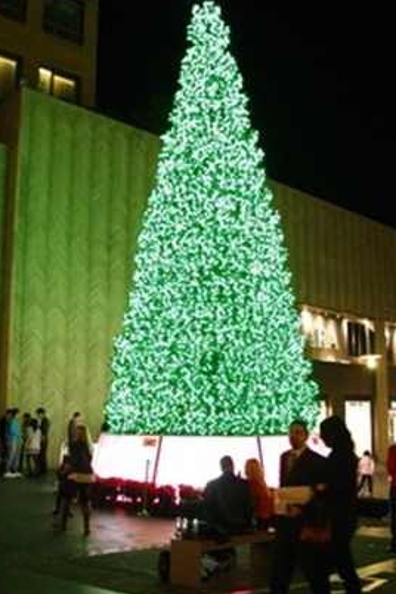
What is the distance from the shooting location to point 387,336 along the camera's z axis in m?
44.9

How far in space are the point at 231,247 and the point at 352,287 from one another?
26.1 metres

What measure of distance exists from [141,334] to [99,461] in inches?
113

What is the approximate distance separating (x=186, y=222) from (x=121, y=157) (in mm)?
12561

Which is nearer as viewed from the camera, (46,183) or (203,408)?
(203,408)

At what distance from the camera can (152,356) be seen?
54.6 feet

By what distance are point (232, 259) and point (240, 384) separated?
267cm

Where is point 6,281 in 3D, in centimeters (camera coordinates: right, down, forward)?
(-614, -50, 2520)

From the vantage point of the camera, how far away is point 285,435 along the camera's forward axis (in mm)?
17513

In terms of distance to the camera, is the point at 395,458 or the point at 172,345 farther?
the point at 172,345

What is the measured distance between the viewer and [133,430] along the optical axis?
55.1 feet

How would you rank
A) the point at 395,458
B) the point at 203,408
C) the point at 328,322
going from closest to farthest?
the point at 395,458 < the point at 203,408 < the point at 328,322

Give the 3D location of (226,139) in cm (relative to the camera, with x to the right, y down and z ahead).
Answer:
(64, -351, 1755)

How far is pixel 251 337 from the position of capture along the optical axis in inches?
663

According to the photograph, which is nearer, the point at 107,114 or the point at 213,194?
the point at 213,194

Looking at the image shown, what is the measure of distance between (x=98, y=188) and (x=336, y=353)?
59.2ft

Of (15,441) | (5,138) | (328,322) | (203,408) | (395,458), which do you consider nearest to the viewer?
(395,458)

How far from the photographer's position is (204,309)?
16.5 meters

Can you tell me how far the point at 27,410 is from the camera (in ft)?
81.5

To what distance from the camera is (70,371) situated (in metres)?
26.0

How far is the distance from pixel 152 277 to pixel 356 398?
26841 millimetres

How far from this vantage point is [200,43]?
59.9 ft

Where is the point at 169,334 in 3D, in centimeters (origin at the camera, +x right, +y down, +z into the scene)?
(-61, 79, 1658)
